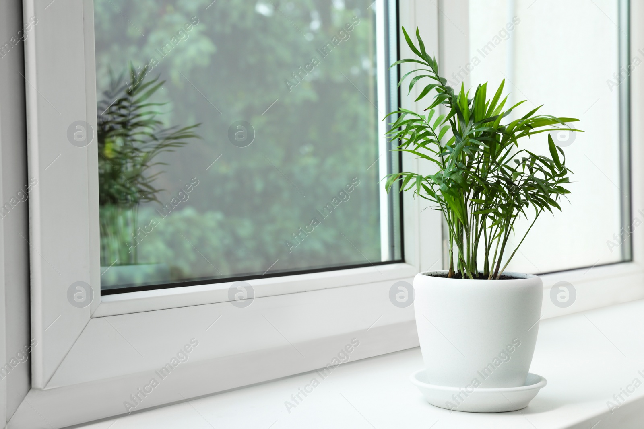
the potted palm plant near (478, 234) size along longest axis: 39.2 cm
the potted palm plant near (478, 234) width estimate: 17.8 cm
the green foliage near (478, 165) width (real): 21.1 cm
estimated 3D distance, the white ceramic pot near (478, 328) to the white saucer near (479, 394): 7.0 cm
